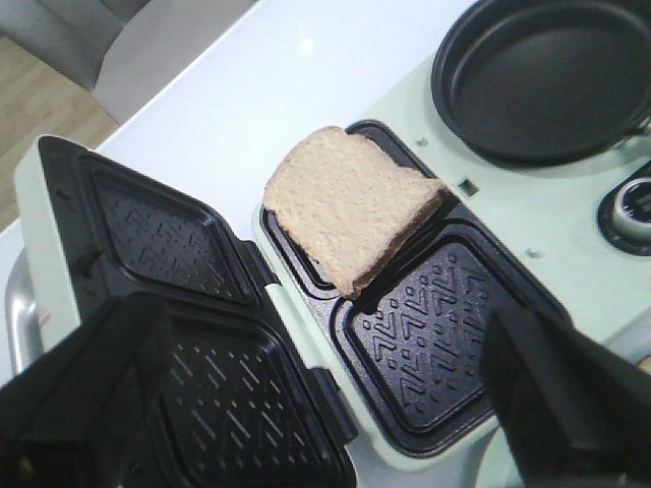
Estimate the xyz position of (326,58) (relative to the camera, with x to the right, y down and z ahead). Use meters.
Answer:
(0.000, -0.185, 0.567)

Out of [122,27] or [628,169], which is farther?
[122,27]

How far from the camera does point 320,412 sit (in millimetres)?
310

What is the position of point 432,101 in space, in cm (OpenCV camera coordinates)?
(8.6, -9.7, 40.5)

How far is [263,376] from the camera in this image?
0.989 ft

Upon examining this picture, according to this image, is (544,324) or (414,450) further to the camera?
(414,450)

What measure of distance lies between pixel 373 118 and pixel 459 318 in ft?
0.609

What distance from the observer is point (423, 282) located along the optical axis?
1.144 ft

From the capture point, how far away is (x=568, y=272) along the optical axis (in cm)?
30.8

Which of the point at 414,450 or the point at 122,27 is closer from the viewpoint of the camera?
the point at 414,450

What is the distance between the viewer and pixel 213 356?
0.912 feet

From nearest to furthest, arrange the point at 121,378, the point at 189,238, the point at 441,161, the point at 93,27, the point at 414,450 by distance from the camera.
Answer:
the point at 121,378 < the point at 414,450 < the point at 189,238 < the point at 441,161 < the point at 93,27

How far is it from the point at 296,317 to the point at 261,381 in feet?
0.255

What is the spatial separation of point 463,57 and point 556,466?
374mm

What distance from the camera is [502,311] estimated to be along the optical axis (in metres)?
0.101

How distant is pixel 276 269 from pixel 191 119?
1.008 ft

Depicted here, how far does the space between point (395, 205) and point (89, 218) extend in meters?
0.198

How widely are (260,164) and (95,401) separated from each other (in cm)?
47.6

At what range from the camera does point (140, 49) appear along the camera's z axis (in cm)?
132.8

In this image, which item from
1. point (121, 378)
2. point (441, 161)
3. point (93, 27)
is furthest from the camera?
point (93, 27)

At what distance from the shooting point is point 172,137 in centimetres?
62.7

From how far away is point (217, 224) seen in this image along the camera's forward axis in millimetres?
396

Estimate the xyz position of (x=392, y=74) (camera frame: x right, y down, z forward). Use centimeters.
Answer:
(6.7, -15.0, 51.3)
